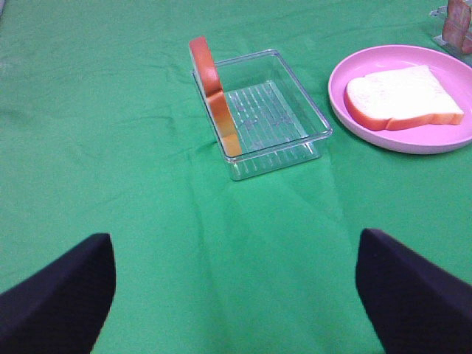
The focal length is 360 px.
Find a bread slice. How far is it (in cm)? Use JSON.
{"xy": [399, 99], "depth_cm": 49.3}
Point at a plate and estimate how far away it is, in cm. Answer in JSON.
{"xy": [430, 138], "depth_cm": 46.8}
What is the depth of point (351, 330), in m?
0.33
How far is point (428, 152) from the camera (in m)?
0.44
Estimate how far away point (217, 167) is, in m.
0.47
